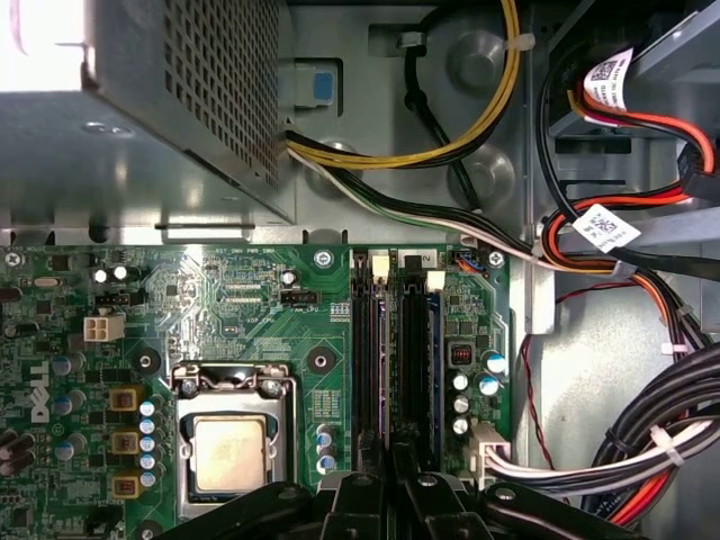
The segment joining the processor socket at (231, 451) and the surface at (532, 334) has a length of 13.8 centimetres.
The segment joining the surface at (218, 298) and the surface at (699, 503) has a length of 24.2 centimetres.
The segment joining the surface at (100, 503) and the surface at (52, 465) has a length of 2.7 centimetres.
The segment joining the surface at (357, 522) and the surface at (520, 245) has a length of 12.8 centimetres.
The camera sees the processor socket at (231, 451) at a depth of 18.4 centimetres.
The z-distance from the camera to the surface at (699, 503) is 20.9 centimetres.
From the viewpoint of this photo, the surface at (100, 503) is 19.0 centimetres away.
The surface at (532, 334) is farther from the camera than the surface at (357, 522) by 11.2 centimetres.
